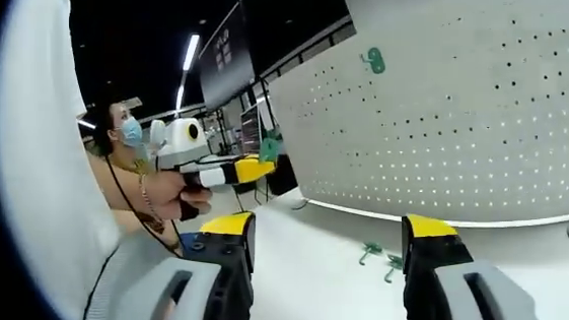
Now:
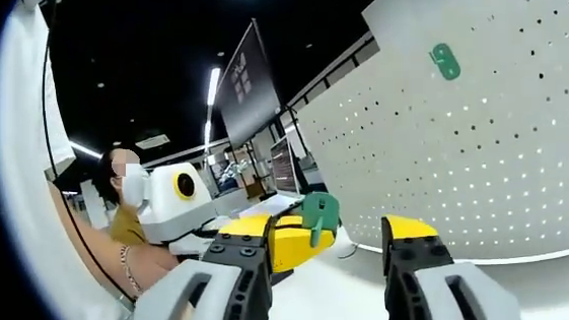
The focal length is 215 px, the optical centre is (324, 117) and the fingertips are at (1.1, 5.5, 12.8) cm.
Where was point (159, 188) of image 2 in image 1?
[177, 132]
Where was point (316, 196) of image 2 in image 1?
[267, 141]
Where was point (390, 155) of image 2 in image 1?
[347, 133]
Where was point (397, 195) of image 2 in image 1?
[347, 165]
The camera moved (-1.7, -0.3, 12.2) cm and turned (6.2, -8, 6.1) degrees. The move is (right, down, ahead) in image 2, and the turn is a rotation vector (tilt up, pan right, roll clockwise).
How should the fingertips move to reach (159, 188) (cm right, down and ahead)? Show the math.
Match in image 1: (177, 132)
Lens distortion: too large to triangulate
Depth ≈ 13.5 cm
Right of the camera ≈ -14.0 cm
Down from the camera ≈ 6.1 cm
From the fingertips = (right, down, depth) - fingertips = (-14.0, 6.1, 13.5) - (1.1, 5.5, 12.8) = (-15.1, 0.6, 0.7) cm
Between the fingers? no
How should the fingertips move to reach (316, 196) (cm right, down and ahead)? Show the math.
Match in image 1: (267, 141)
Lens distortion: too large to triangulate
Depth ≈ 14.2 cm
Right of the camera ≈ -0.5 cm
Down from the camera ≈ 5.5 cm
From the fingertips = (right, down, depth) - fingertips = (-0.5, 5.5, 14.2) - (1.1, 5.5, 12.8) = (-1.6, 0.0, 1.4) cm
Between the fingers? maybe
